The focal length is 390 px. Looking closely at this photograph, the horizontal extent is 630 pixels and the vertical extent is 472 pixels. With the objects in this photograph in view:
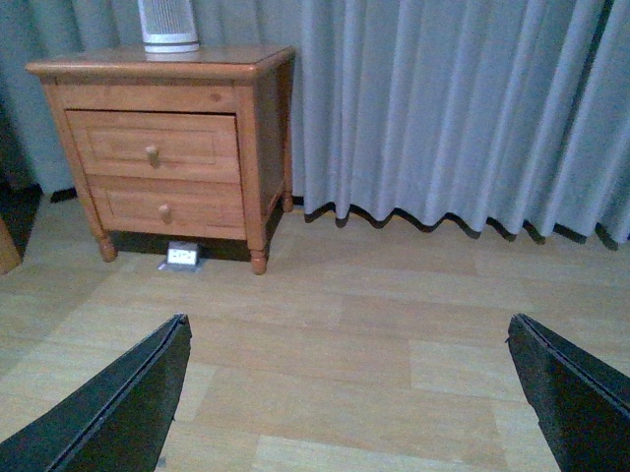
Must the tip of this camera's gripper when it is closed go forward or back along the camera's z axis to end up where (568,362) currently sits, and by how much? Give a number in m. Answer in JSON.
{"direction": "back", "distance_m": 0.020}

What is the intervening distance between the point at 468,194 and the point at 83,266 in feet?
3.49

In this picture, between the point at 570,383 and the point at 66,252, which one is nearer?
the point at 570,383

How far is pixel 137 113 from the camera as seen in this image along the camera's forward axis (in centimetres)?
78.3

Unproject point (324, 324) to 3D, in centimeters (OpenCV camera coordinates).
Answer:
(2.0, 18.5, 86.2)

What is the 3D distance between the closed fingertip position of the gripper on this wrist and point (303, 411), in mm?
639

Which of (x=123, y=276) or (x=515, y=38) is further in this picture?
(x=123, y=276)

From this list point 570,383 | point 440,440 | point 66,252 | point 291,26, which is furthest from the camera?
point 66,252

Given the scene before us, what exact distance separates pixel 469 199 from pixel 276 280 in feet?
1.89

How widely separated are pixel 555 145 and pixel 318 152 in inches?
23.05

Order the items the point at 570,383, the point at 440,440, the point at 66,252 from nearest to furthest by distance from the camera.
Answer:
1. the point at 570,383
2. the point at 440,440
3. the point at 66,252

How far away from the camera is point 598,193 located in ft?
3.12

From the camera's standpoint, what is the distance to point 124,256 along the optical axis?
1090 mm

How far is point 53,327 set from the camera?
0.85 metres

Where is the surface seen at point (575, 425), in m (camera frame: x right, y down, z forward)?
(0.053, 0.038, 0.079)

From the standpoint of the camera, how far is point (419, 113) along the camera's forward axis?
38.60 inches

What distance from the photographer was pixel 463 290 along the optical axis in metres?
0.96

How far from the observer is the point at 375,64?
928 millimetres

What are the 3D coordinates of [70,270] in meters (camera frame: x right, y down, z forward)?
(-0.649, 0.080, 1.031)

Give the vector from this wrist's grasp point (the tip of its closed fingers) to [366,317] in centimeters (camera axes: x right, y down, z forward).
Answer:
(10.8, 15.0, 78.2)

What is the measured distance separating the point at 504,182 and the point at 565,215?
18.4 cm

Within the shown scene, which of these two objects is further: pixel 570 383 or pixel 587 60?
pixel 587 60

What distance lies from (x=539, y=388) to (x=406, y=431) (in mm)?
633

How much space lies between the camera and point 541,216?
103.0 centimetres

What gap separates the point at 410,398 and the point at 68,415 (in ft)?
2.35

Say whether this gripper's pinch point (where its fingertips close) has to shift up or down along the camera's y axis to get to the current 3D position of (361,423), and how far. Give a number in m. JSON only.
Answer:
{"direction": "down", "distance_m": 0.287}

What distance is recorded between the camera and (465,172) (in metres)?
1.05
